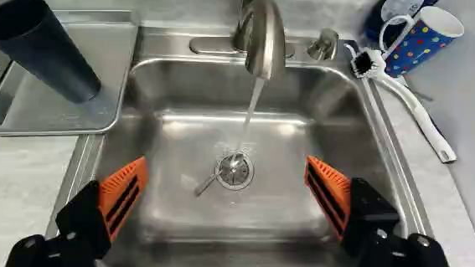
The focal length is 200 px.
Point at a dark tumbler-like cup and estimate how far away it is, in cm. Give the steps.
Position in the image: (21, 27)
Edge pixels: (28, 71), (63, 27)
Size in the image = √((63 - 28)² + (71 - 27)²) = 56 px
Real size ≈ 8.4 cm
Depth = focal length × real size / size in the image = 200 × 8.4 / 56 = 30.0 cm
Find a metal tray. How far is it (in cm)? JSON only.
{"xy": [25, 107], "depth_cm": 38.1}
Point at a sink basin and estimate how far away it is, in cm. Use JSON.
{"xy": [261, 237], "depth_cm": 48.5}
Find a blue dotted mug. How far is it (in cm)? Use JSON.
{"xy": [435, 27], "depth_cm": 36.7}
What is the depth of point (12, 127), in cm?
35.9
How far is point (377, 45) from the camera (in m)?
0.500
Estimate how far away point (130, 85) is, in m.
0.437
